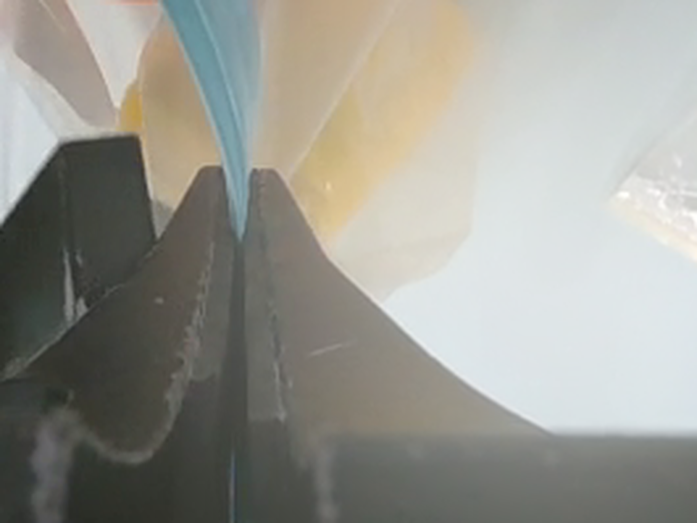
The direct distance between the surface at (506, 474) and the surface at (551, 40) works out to 26 cm.
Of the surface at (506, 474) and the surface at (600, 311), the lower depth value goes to the surface at (506, 474).
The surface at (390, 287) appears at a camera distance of 31 cm.
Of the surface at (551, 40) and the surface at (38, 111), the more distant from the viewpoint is the surface at (38, 111).
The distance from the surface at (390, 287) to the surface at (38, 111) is 13 cm.
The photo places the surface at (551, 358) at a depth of 31 cm.
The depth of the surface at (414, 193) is 31 cm.
